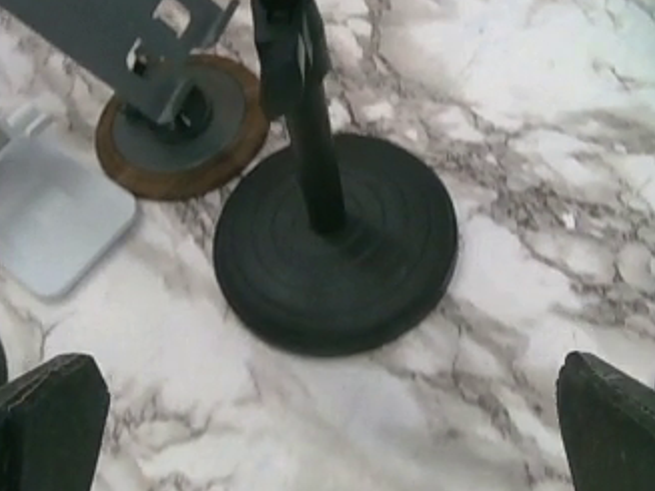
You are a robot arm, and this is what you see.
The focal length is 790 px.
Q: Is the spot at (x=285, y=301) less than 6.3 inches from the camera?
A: no
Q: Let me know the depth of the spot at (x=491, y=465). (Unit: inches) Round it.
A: 12
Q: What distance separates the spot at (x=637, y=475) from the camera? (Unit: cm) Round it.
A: 10
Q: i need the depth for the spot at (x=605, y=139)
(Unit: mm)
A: 371
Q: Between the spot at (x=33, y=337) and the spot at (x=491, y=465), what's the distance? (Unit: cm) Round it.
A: 22
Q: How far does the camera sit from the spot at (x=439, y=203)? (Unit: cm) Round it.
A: 35
